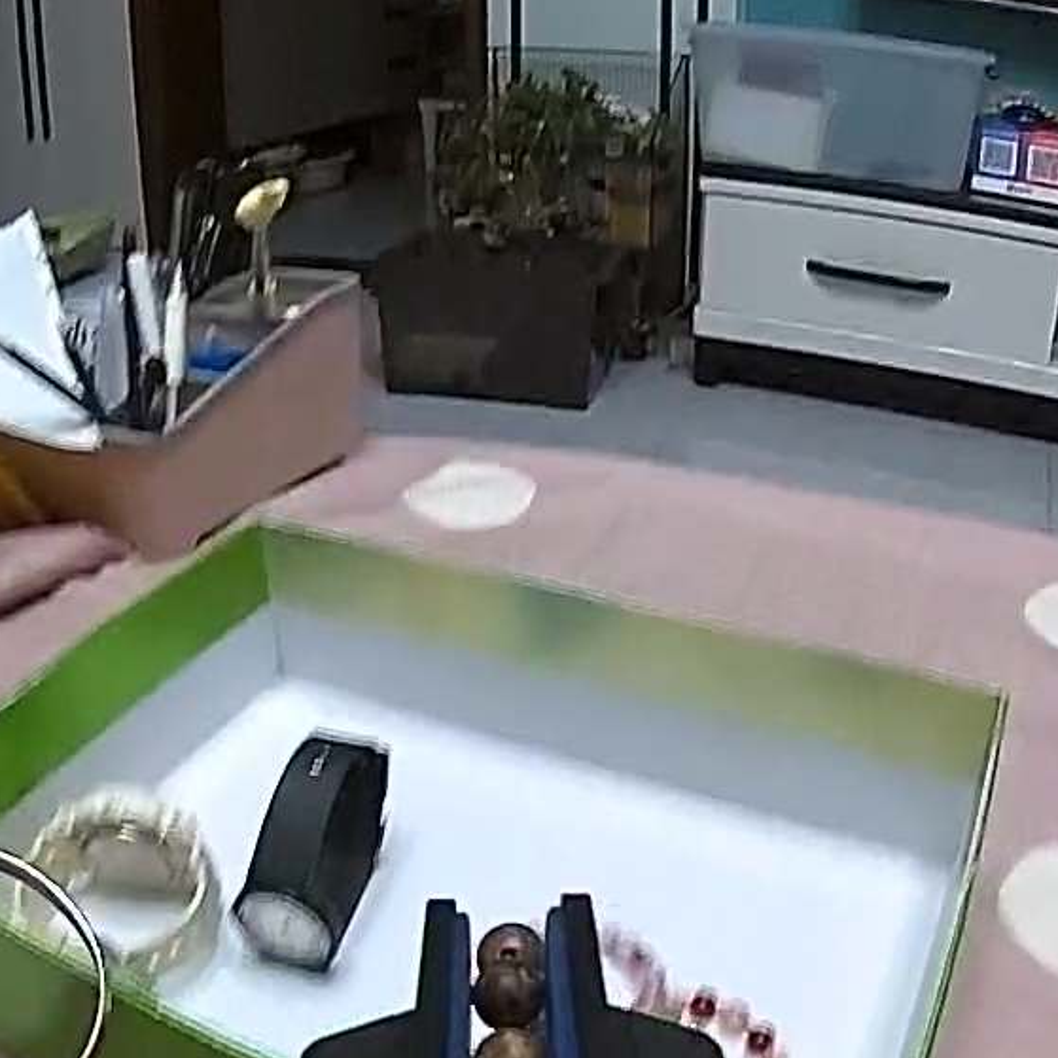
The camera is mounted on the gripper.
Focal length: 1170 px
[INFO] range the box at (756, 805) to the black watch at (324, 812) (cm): 15.1
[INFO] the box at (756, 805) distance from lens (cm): 39.1
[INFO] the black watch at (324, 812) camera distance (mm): 329
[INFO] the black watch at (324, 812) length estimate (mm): 71
